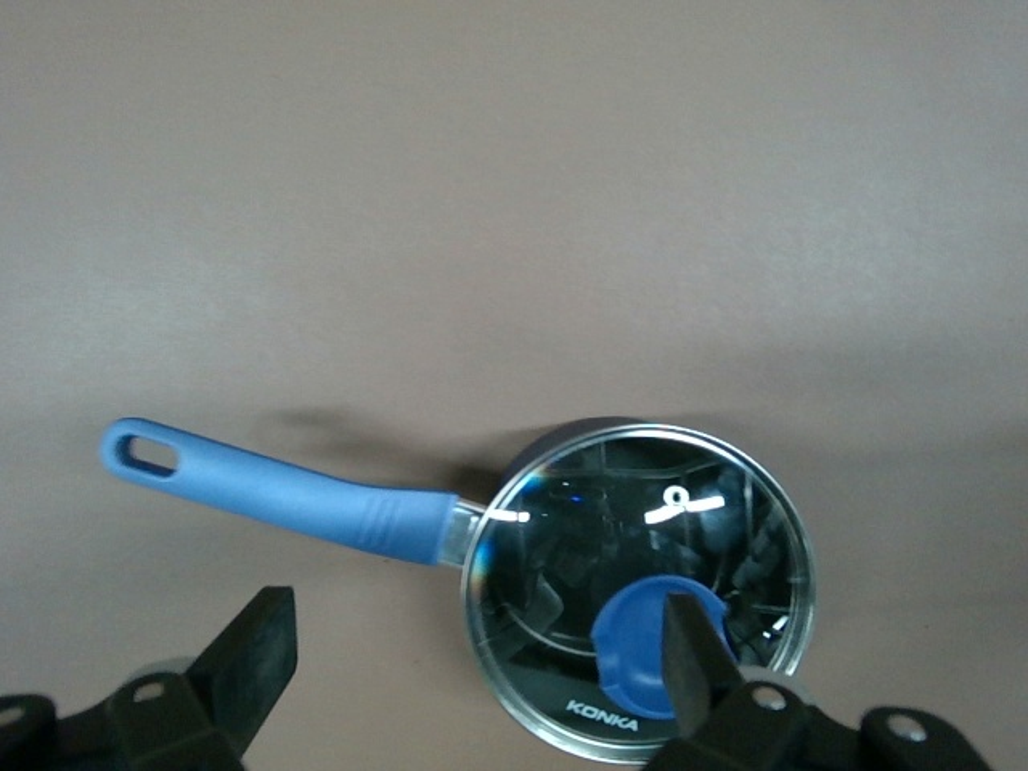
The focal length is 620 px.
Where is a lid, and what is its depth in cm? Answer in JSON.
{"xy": [619, 506], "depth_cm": 32.9}
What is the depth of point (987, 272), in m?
0.378
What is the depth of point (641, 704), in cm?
25.6
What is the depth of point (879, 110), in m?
0.368
